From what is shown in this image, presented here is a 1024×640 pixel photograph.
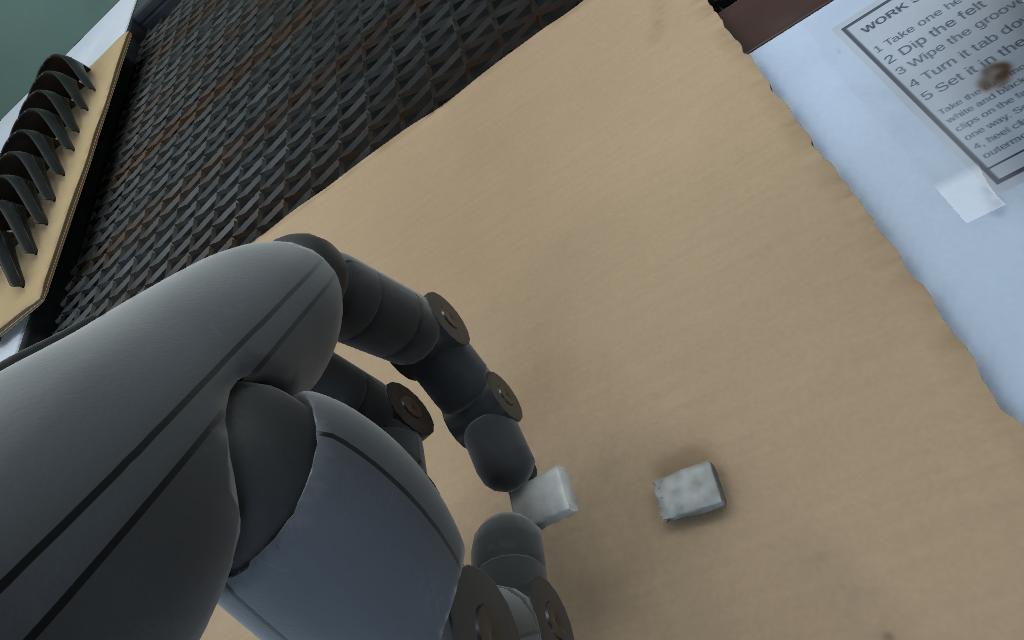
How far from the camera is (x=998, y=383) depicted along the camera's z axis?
15.4 cm

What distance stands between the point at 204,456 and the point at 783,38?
23.9 cm

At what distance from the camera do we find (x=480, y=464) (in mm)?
166

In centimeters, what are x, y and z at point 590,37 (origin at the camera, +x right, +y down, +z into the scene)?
(3.4, -12.3, 28.9)

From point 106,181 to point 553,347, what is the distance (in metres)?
0.63

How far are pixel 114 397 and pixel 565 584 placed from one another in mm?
144

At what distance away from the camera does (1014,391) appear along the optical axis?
0.497 feet

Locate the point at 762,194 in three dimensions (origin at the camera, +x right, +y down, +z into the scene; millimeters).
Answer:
(78, -39, 205)

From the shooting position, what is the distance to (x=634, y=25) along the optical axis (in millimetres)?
276

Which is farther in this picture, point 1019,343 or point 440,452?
point 440,452

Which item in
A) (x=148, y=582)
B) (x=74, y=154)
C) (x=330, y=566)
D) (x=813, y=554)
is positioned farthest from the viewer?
(x=74, y=154)

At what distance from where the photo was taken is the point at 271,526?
0.264ft

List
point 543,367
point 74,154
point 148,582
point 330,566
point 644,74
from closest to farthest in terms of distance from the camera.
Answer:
point 148,582, point 330,566, point 543,367, point 644,74, point 74,154

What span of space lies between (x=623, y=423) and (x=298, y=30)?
1.641 feet

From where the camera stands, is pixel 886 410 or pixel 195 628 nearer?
pixel 195 628

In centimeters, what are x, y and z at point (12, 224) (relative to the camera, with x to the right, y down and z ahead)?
(-44.4, -8.5, 58.8)

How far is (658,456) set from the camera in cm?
18.6

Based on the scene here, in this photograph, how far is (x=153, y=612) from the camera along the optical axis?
0.06 m

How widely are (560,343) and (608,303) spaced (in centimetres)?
2.1

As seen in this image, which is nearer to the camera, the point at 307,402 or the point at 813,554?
the point at 307,402

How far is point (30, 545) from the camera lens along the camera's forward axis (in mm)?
54

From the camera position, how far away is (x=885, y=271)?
0.17 metres
